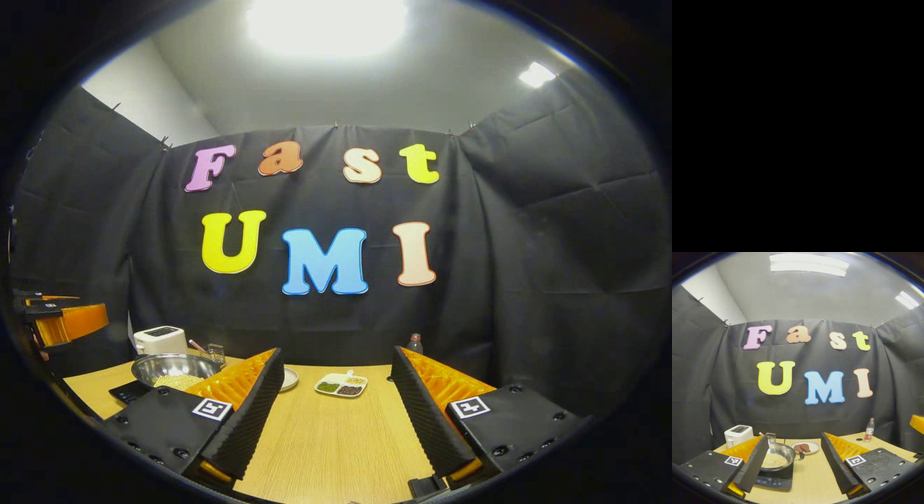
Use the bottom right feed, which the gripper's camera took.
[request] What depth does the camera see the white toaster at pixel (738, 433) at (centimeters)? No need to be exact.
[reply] 56 centimeters.
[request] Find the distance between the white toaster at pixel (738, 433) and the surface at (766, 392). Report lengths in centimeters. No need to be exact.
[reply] 51 centimeters.
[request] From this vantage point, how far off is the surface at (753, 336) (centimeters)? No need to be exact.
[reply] 115 centimeters.
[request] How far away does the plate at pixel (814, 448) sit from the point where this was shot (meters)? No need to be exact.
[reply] 0.69 meters.
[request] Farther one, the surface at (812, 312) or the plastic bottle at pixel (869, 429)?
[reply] The surface at (812, 312).
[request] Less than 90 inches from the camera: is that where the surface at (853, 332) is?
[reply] Yes.
